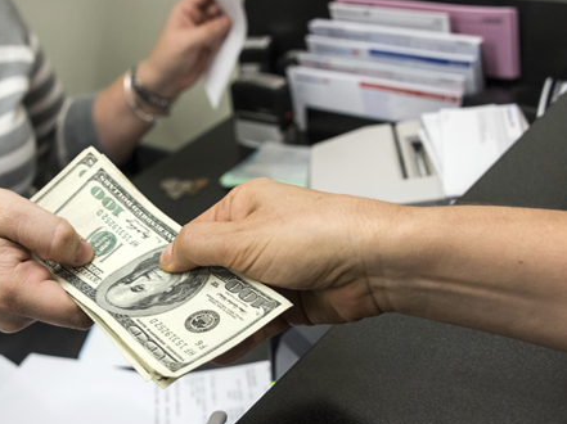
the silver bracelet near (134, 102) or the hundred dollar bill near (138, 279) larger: The hundred dollar bill.
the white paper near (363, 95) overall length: 0.17 metres.
